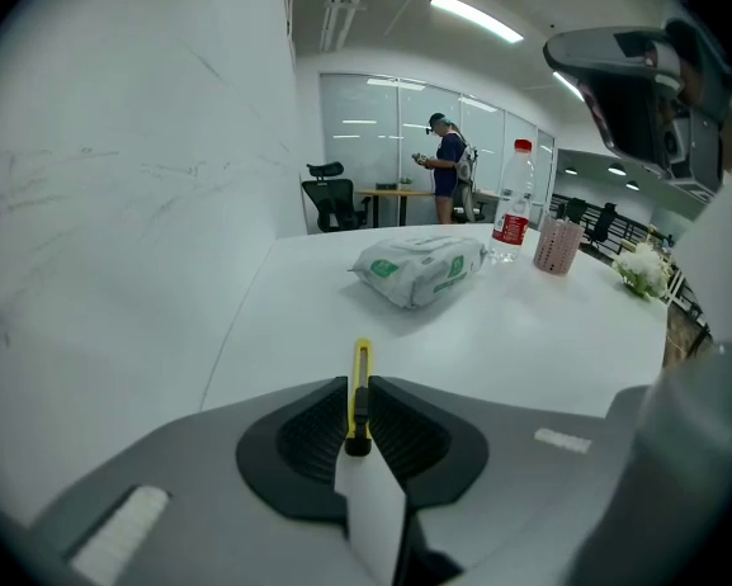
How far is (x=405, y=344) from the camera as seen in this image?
0.566ft

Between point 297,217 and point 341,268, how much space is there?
2.939ft

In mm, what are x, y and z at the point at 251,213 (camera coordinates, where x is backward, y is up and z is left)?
(-289, 141, 200)

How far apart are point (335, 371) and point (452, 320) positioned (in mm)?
132

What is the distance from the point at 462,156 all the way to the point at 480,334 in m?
2.096

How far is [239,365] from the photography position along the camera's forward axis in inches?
5.76

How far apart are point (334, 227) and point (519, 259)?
69.64 inches

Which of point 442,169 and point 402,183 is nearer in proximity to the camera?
point 442,169

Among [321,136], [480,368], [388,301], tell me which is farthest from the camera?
[321,136]

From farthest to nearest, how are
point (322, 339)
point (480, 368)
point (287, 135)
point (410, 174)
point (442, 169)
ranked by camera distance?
point (410, 174) > point (442, 169) > point (287, 135) > point (322, 339) > point (480, 368)

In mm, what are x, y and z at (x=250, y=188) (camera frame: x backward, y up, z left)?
(-285, 191, 208)

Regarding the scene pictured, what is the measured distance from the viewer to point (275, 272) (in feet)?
0.992

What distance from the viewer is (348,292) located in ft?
0.813

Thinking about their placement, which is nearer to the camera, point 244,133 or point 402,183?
point 244,133

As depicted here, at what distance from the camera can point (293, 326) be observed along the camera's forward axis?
193 mm

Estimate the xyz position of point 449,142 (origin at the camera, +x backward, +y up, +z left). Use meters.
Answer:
(-1.475, 1.427, -0.822)

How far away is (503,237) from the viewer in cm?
30.8

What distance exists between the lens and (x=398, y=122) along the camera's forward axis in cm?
205.8

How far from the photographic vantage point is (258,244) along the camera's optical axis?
0.319 metres

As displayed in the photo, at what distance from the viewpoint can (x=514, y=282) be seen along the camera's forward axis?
0.865ft

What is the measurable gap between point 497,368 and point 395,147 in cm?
294.9

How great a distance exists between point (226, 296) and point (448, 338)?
24.2 centimetres

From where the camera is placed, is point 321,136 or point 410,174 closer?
point 321,136
